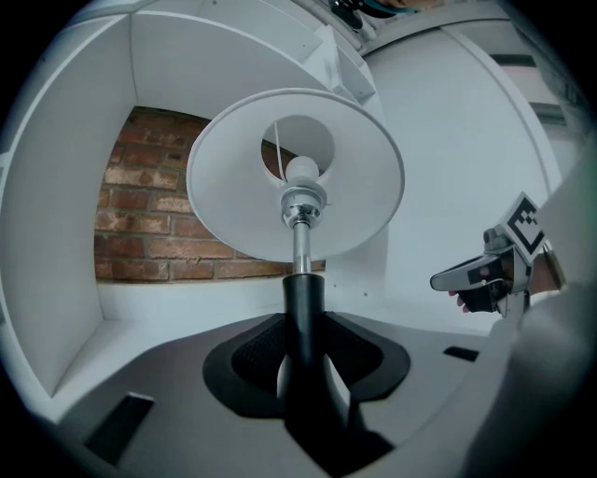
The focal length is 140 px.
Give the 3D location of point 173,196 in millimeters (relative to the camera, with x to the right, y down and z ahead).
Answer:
(-325, -113, 282)

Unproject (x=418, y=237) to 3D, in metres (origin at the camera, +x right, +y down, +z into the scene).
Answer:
(0.335, -0.008, 0.331)

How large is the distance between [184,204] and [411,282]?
25.91 inches

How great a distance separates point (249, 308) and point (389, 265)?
16.59 inches

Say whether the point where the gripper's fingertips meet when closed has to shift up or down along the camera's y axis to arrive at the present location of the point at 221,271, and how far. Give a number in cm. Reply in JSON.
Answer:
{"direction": "down", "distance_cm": 3.5}

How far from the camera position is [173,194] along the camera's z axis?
0.282 m

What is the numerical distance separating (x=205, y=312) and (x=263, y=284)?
0.537 feet

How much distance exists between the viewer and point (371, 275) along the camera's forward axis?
16.38 inches

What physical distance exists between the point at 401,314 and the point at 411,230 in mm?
250

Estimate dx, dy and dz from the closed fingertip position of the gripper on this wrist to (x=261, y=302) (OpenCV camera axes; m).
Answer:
(-0.115, 0.119, 0.257)

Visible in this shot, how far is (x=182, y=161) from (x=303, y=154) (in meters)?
0.382

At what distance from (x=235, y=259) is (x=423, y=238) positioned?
1.795ft

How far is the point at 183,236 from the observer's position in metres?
0.304

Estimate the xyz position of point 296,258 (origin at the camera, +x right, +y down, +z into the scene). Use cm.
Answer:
(-0.3, 1.5, 11.9)

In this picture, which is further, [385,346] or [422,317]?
[422,317]

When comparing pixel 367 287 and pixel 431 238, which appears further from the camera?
pixel 367 287

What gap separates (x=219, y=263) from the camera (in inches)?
14.46

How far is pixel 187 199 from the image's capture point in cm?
30.5

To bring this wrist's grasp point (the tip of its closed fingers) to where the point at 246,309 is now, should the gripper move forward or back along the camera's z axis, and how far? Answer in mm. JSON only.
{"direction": "forward", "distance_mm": 228}

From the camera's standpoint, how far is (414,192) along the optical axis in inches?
13.70

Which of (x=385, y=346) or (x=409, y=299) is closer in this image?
(x=385, y=346)

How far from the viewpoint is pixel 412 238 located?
0.343 metres

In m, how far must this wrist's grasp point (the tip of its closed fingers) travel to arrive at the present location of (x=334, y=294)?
0.456

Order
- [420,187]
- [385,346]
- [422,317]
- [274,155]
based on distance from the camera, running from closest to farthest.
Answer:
[385,346], [422,317], [420,187], [274,155]

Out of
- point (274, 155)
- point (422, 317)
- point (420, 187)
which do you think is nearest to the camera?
point (422, 317)

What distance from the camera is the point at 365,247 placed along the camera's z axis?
43.9 cm

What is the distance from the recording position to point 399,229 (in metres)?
0.372
